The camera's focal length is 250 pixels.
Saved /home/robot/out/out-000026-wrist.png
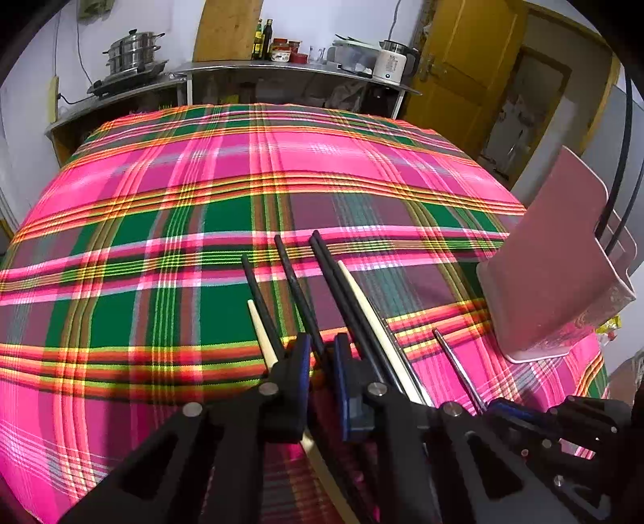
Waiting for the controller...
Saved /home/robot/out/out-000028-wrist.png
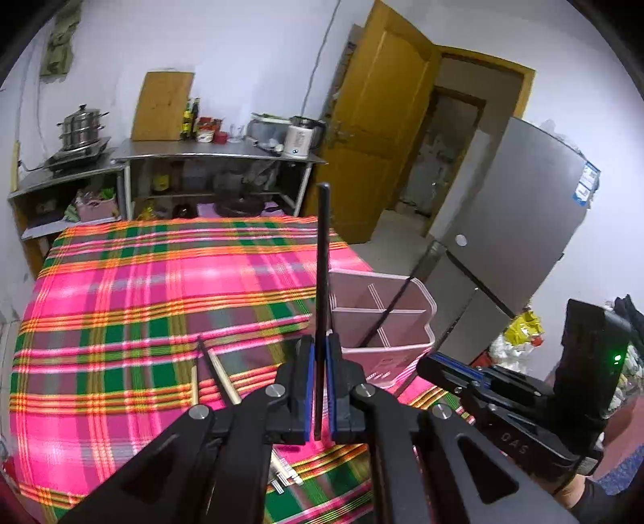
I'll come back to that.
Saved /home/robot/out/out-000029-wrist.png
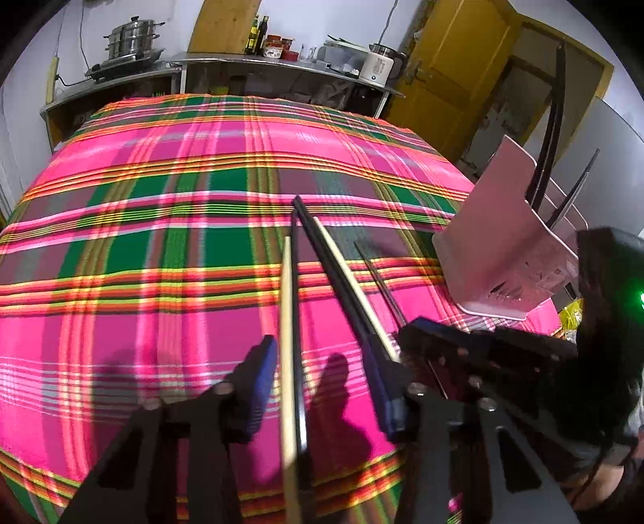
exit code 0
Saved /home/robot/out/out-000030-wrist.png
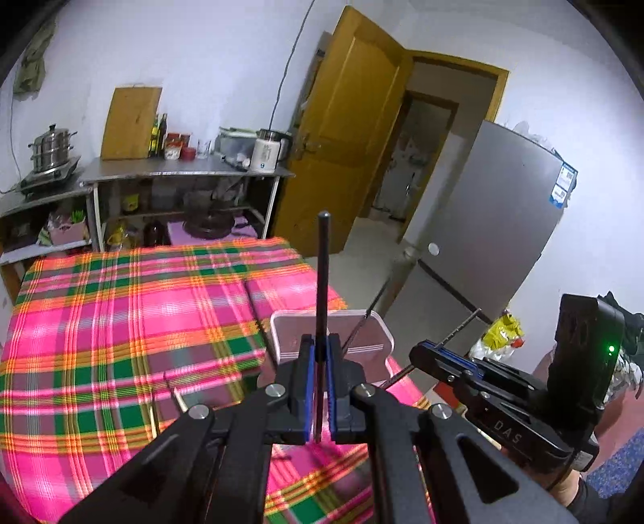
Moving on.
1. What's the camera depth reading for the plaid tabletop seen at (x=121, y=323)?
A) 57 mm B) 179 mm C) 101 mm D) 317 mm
D
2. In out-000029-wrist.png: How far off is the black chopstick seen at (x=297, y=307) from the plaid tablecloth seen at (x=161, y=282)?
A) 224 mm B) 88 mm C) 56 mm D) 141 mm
B
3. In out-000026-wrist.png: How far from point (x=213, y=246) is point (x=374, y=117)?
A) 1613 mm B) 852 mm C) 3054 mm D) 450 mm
D
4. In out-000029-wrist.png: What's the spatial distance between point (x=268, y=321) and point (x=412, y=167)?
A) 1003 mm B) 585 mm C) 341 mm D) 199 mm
C
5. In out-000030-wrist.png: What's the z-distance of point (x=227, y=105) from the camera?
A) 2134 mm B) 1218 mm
B
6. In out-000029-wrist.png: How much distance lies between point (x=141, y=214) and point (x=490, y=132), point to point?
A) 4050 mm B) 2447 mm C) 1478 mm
A
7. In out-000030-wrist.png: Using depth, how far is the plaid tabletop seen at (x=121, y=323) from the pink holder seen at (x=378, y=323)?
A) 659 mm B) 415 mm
B
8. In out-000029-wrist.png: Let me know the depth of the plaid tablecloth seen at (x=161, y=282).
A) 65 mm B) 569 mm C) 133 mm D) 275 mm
C
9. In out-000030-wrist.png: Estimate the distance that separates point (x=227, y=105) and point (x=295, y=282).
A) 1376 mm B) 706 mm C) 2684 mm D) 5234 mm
A
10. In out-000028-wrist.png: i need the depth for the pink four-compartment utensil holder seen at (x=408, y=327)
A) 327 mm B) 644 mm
A
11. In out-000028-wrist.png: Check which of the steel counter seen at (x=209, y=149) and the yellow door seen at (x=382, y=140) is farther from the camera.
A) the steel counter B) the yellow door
B
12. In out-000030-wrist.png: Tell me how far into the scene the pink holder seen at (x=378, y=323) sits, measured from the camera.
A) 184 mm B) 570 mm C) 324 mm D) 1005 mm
C
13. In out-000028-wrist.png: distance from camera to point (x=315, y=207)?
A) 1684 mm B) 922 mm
A
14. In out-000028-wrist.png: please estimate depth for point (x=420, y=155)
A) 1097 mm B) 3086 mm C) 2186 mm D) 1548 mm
B
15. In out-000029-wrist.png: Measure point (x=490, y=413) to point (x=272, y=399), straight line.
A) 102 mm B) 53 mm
A
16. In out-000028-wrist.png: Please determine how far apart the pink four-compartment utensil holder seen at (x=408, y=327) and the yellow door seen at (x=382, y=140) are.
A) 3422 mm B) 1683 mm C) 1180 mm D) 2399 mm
B
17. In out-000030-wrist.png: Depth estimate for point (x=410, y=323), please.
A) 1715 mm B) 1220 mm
B
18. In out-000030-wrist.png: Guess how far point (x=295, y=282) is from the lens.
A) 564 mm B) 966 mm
A
